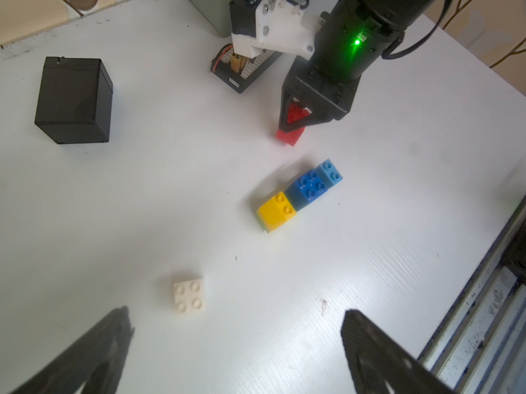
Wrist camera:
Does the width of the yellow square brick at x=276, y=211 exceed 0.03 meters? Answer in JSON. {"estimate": true}
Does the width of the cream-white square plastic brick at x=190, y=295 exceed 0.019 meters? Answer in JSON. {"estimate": true}
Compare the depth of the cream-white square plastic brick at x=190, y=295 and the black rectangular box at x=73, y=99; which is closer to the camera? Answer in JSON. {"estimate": "cream-white square plastic brick"}
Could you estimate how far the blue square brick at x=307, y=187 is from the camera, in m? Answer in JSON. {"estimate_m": 0.268}
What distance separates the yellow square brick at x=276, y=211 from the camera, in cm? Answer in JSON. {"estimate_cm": 26.8}
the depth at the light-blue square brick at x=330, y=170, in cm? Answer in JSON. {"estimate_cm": 28.5}
